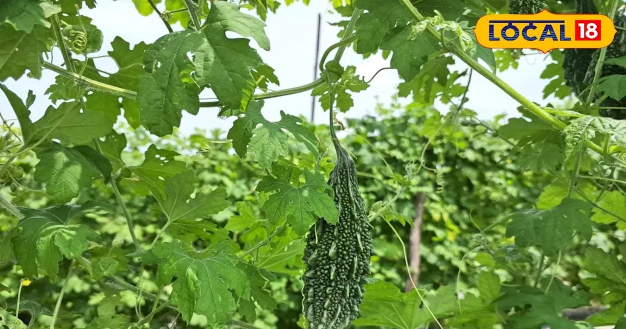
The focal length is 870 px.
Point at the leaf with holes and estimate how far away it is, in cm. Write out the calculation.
Position in the image: (268, 135)
Endpoints: (228, 133), (317, 138)
Apparent size = √((317 - 228)² + (138 - 133)²) = 89 px
Actual size ≈ 8.8 cm
Depth = focal length · actual size / apparent size = 870 · 8.8 / 89 = 86.0 cm
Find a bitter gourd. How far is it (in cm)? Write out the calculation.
Position in the image: (338, 254)
Endpoints: (328, 328), (330, 109)
Apparent size = √((330 - 328)² + (328 - 109)²) = 219 px
Actual size ≈ 22.3 cm
Depth = focal length · actual size / apparent size = 870 · 22.3 / 219 = 88.6 cm
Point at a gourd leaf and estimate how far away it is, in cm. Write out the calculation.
Position in the image: (201, 281)
Endpoints: (154, 252), (248, 298)
Apparent size = √((248 - 154)² + (298 - 252)²) = 105 px
Actual size ≈ 10.6 cm
Depth = focal length · actual size / apparent size = 870 · 10.6 / 105 = 87.8 cm
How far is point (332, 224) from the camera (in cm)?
89.7
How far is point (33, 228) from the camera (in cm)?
94.2
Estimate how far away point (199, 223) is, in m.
1.095
